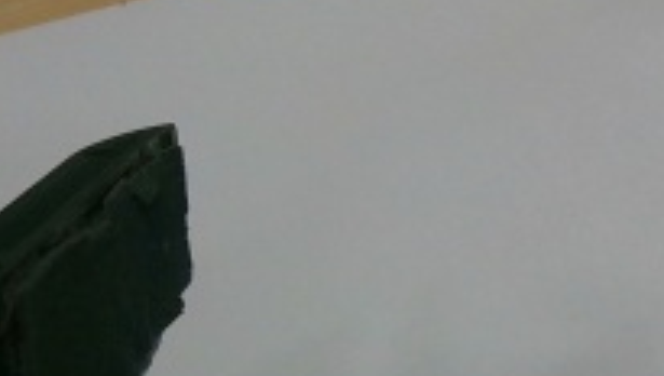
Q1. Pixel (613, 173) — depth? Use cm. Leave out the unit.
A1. 27.3

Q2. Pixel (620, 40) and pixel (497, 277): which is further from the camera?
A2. pixel (620, 40)

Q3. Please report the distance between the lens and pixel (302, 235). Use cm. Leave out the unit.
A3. 26.4

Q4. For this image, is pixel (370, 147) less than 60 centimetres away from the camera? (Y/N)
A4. Y.

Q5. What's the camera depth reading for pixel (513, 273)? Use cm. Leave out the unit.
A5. 24.2

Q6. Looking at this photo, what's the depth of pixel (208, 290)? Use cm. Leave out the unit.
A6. 25.1

